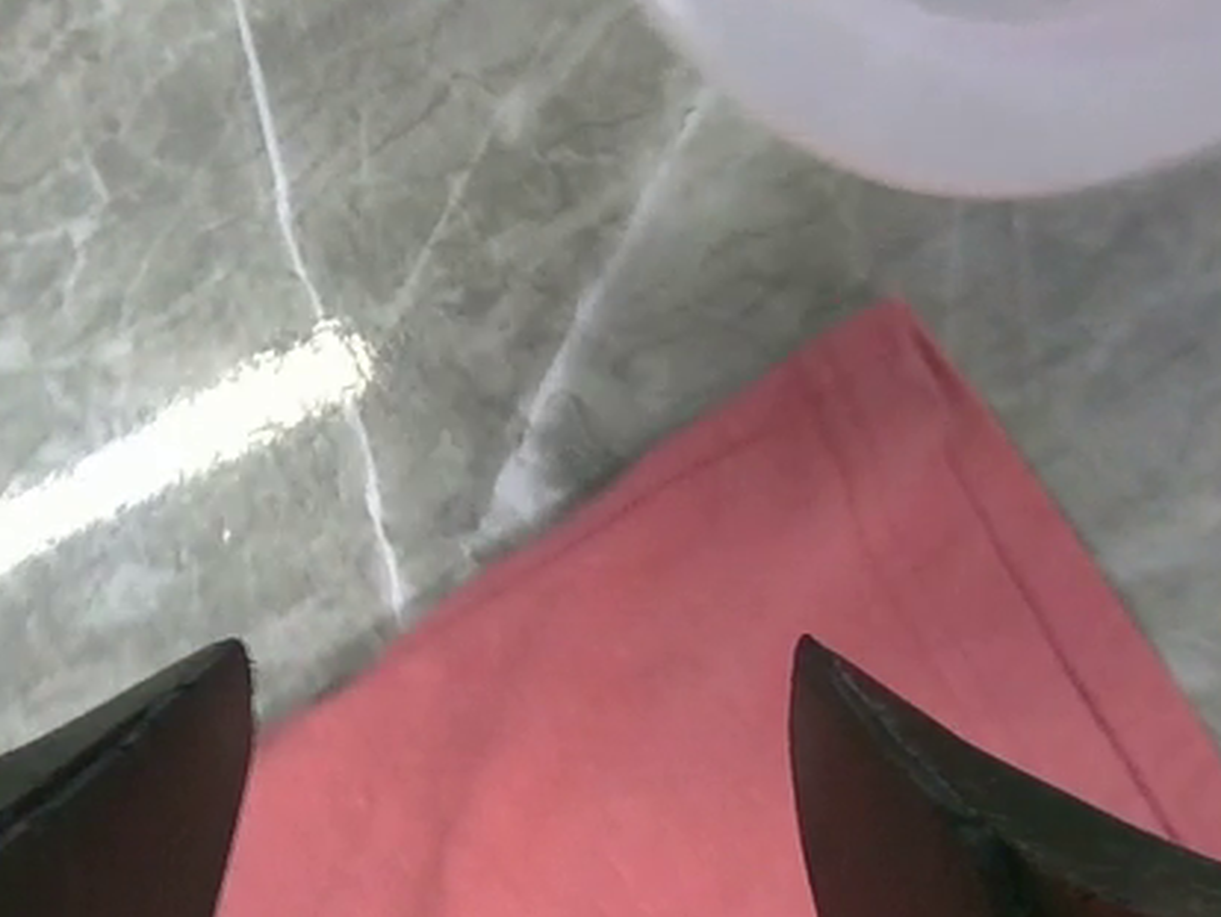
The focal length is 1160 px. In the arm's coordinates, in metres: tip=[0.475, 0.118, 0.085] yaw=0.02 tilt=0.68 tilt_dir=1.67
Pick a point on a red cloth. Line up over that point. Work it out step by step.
Red cloth: pixel (712, 865)
Going straight down, the gripper lands at: (554, 563)
Error right in the image ≈ 0.031 m
Error up in the image ≈ -0.061 m
Image right, in the arm's axes = (cos(yaw), sin(yaw)) = (cos(0.02), sin(0.02)) = (1.000, 0.020)
Image up, in the arm's axes = (-sin(yaw), cos(yaw)) = (-0.020, 1.000)
Move = error right × image right + error up × image up = 0.031 × (1.000, 0.020) + (-0.061) × (-0.020, 1.000) = (0.032, -0.060) m
Goal = tip + move = (0.475, 0.118) + (0.032, -0.060) = (0.507, 0.058) m
Distance to move = √(0.032² + (-0.060)²) = 0.068 m
Already lined up (within 0.02 m)? 0.068 ≥ 0.02, so no
